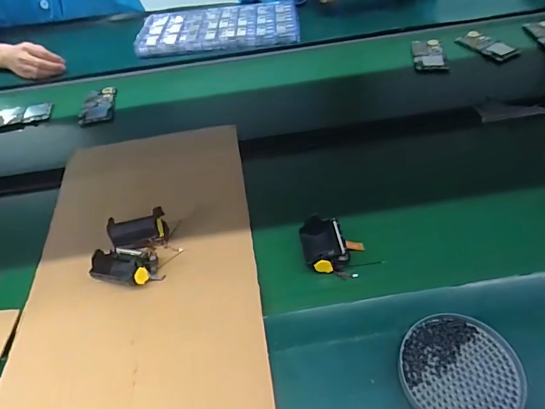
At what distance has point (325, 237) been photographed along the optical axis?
531 millimetres

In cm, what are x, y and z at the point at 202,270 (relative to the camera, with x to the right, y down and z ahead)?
(-9.1, 8.6, 52.1)

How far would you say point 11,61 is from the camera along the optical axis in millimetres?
917

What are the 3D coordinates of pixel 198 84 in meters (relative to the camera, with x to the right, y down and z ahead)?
(-0.165, -0.265, 0.887)

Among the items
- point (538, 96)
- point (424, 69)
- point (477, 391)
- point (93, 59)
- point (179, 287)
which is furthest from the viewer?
point (93, 59)

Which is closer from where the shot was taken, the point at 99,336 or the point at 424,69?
the point at 99,336

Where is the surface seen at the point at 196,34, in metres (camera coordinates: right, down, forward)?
(-0.184, -0.409, 0.962)

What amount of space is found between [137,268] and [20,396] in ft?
0.58

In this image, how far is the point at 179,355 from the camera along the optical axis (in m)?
0.44

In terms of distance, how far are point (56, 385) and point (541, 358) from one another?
0.56 metres

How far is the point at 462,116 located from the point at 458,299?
1.271ft

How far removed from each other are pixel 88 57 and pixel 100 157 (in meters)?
0.73

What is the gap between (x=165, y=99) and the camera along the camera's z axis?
874mm

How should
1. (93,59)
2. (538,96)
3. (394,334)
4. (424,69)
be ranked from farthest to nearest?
1. (93,59)
2. (424,69)
3. (538,96)
4. (394,334)

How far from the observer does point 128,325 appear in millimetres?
476

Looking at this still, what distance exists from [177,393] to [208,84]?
0.67 meters

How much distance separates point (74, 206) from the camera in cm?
59.2

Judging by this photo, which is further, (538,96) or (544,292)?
(538,96)

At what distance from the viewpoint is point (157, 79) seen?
0.87m

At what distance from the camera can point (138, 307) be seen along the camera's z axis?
49.2 centimetres

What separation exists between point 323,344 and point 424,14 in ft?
3.71

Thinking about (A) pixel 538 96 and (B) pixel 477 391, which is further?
(A) pixel 538 96

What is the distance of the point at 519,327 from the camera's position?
0.53 metres
